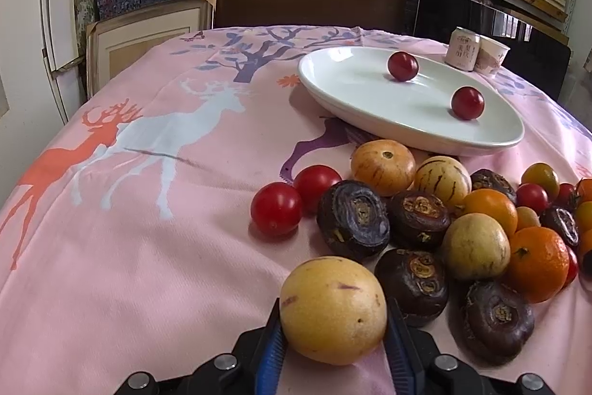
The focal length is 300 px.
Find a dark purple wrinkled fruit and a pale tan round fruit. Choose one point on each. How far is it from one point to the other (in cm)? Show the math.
Dark purple wrinkled fruit: pixel (353, 222), depth ≈ 14.5 cm
Pale tan round fruit: pixel (332, 300), depth ≈ 9.3 cm
Difference in the image plane ≈ 2.9 cm
Depth difference = 14.5 - 9.3 = 5.2 cm
Straight-line distance = √(difference in the image plane² + depth difference²) = √(2.9² + 5.2²) = 6.0 cm
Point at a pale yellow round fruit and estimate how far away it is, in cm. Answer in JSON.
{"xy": [441, 174], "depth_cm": 17.7}
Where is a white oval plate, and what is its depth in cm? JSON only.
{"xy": [351, 80], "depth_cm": 32.0}
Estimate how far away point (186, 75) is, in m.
0.31
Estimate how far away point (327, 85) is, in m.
0.29
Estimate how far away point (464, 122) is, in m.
0.29
